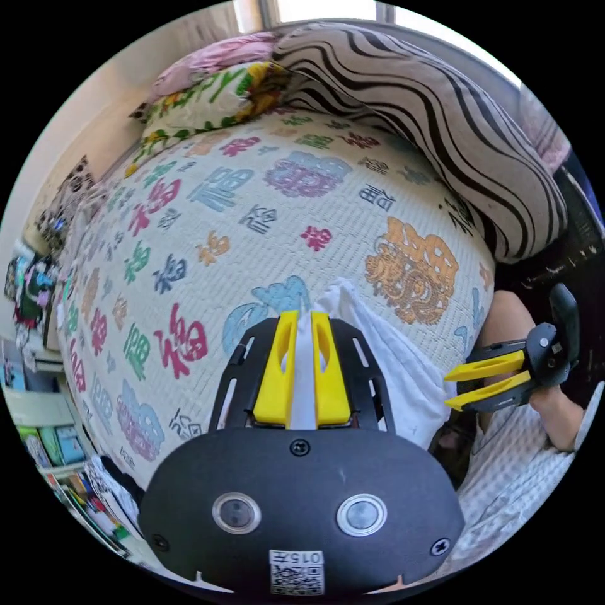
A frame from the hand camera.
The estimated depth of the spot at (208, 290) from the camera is 25.6 centimeters.
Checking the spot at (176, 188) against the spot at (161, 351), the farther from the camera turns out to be the spot at (176, 188).
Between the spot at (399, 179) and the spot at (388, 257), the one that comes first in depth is the spot at (388, 257).
